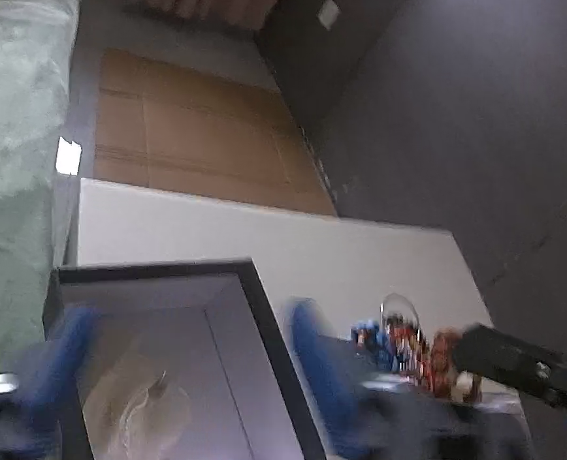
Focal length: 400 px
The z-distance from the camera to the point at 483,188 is 808 millimeters.
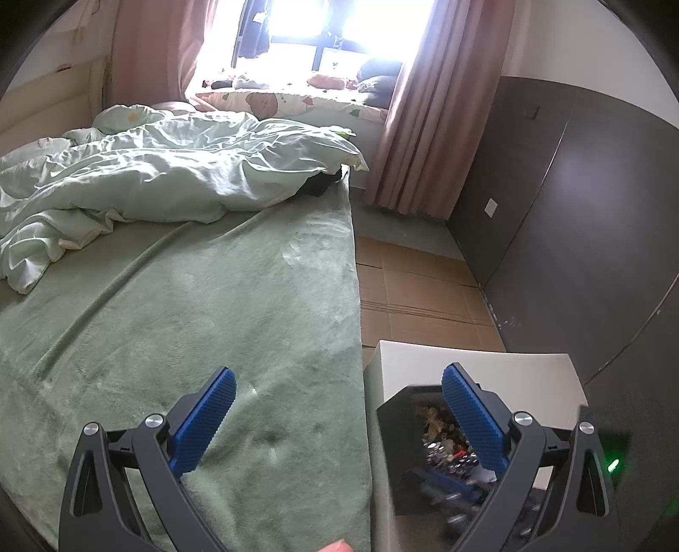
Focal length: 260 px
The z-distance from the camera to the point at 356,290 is 421 millimeters.
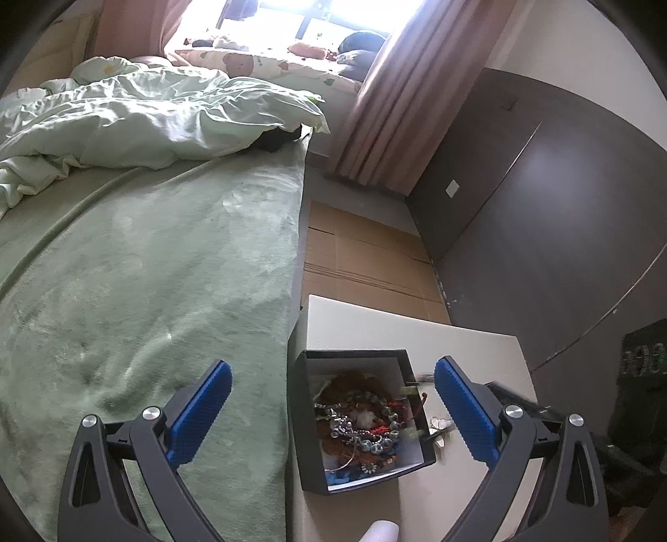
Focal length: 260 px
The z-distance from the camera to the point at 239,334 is 248 millimeters.
